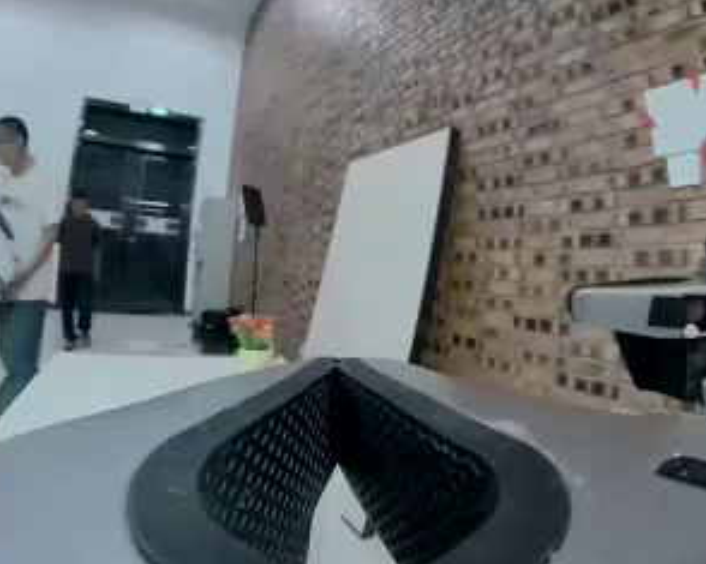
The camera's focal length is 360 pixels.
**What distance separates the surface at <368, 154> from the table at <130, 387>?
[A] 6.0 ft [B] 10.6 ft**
[A]

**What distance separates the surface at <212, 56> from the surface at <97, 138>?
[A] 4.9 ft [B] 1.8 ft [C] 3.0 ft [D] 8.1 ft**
[D]

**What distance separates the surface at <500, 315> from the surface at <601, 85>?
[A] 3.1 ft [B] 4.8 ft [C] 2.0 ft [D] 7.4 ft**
[A]

